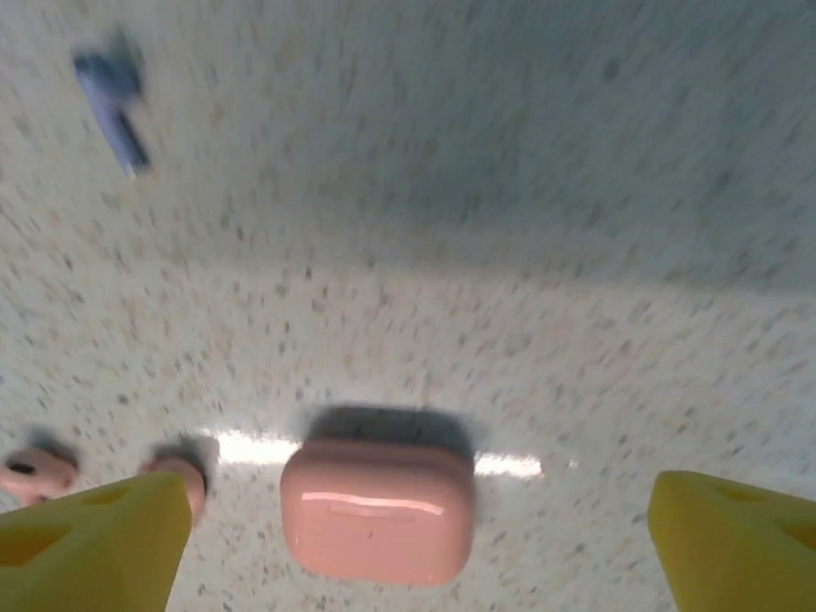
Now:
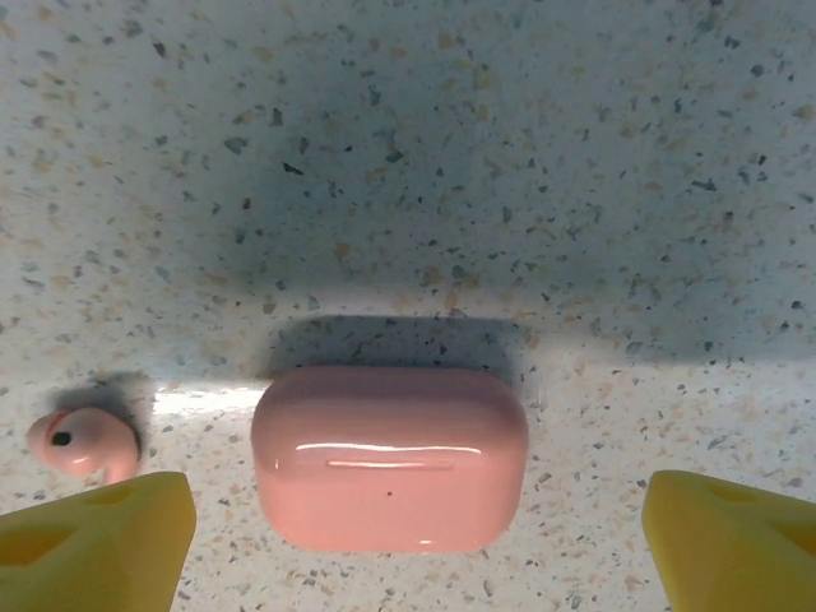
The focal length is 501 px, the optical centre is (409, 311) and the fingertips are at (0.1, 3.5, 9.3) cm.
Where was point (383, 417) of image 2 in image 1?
[368, 479]
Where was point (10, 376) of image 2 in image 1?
[128, 433]
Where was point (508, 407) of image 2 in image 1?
[458, 477]
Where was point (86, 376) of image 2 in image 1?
[175, 436]
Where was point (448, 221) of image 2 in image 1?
[421, 343]
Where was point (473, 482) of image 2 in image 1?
[431, 531]
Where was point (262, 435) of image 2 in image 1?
[286, 486]
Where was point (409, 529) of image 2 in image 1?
[386, 563]
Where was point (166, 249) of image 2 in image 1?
[234, 353]
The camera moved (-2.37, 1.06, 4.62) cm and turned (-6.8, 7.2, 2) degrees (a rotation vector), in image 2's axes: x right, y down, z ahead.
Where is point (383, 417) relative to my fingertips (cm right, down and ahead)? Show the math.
Same point in image 1: (368, 479)
Lens distortion: small
Without the rotation = (368, 479) rotated by (6.8, -7.2, -2) degrees = (311, 420)
Parallax in x = 311 - 383 = -72 px
Pixels from centre = 311 - 409 = -98 px
Depth = (focal length * move right - pixels from centre * move ahead) / parallax = (501 * (-2.37) - (-98) * 4.62) / (-72) = (-1187.37 - (-452.76)) / (-72) = -734.61 / (-72) = 10.2 cm
Right of the camera = (x - centre x) * depth / focal length = (383 - 409) * 10.2 / 501 = -0.5 cm
Down from the camera = (y - centre y) * depth / focal length = (417 - 311) * 10.2 / 501 = 2.2 cm
From the fingertips = (right, down, depth) - fingertips = (-0.5, 2.2, 10.2) - (0.1, 3.5, 9.3) = (-0.6, -1.3, 0.9) cm
If I closed now, would that point be between the fingertips? maybe
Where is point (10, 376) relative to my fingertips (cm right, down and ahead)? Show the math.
Same point in image 1: (128, 433)
Lens distortion: small
Without the rotation = (128, 433) rotated by (6.8, -7.2, -2) degrees = (50, 390)
Parallax in x = 50 - 10 = 40 px
Pixels from centre = 50 - 409 = -359 px
Depth = (focal length * move right - pixels from centre * move ahead) / parallax = (501 * (-2.37) - (-359) * 4.62) / 40 = (-1187.37 - (-1658.58)) / 40 = 471.21 / 40 = 11.8 cm
Right of the camera = (x - centre x) * depth / focal length = (10 - 409) * 11.8 / 501 = -9.4 cm
Down from the camera = (y - centre y) * depth / focal length = (376 - 311) * 11.8 / 501 = 1.5 cm
From the fingertips = (right, down, depth) - fingertips = (-9.4, 1.5, 11.8) - (0.1, 3.5, 9.3) = (-9.5, -2.0, 2.5) cm
If I closed now, would that point be between the fingertips? no
